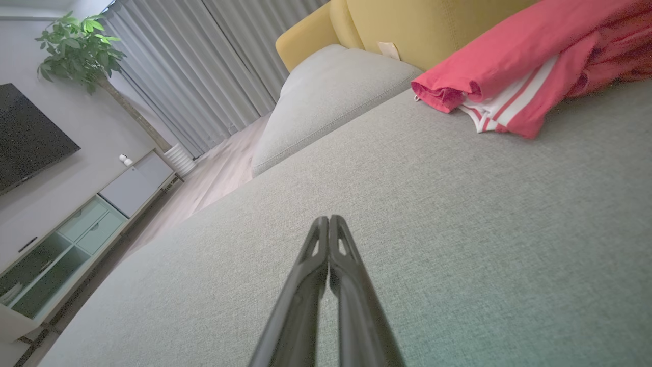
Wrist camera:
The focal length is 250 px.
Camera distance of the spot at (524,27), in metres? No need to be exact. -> 0.21 metres
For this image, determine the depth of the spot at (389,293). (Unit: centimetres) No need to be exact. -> 17 centimetres
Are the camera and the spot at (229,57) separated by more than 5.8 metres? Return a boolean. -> false
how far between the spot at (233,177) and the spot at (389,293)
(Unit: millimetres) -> 2078 millimetres
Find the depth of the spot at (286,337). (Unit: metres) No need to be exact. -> 0.06 metres
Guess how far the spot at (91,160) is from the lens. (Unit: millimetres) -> 2464 millimetres
